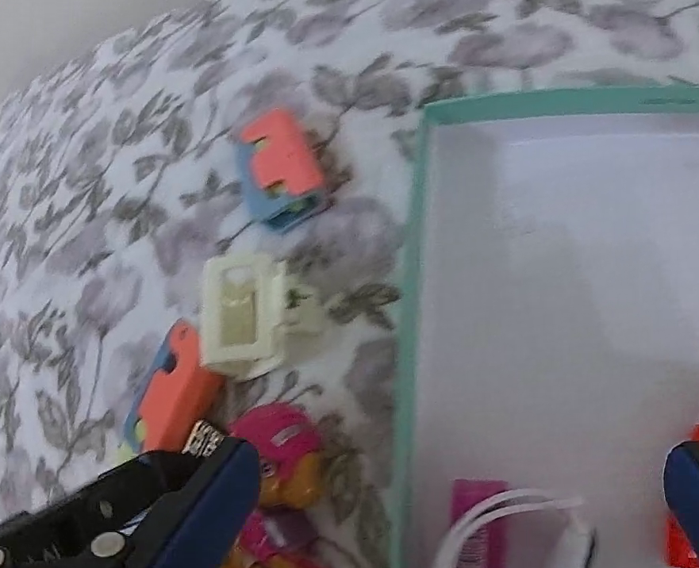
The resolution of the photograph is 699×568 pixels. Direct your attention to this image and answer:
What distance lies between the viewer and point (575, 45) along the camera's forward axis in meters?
0.231

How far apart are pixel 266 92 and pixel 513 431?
0.842ft

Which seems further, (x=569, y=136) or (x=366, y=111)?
(x=366, y=111)

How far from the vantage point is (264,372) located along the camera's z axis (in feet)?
0.709

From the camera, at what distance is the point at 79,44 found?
54.5cm

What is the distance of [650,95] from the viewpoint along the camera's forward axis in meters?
0.174

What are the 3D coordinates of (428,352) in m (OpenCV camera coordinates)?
(0.031, 0.027, 0.192)

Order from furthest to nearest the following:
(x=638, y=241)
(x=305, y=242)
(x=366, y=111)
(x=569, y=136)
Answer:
(x=366, y=111)
(x=305, y=242)
(x=569, y=136)
(x=638, y=241)

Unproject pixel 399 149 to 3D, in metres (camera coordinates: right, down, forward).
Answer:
(0.024, -0.069, 0.244)

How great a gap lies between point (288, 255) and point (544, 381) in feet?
0.448

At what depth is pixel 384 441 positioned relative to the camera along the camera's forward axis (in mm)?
188

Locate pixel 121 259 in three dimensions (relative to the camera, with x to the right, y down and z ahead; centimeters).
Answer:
(-15.1, -1.6, 29.6)

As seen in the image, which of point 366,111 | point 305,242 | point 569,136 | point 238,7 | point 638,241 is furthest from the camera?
point 238,7

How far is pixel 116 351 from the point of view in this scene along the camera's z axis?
26.8cm

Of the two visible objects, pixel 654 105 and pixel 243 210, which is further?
pixel 243 210

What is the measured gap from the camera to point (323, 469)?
0.193m

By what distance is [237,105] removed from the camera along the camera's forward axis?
0.311m

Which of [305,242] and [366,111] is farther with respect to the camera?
[366,111]

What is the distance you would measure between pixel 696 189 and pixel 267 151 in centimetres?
21.3

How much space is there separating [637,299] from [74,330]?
1.069 feet

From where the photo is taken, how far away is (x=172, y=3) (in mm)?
471

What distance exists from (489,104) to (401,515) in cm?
17.4

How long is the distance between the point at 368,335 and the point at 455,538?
0.318 feet
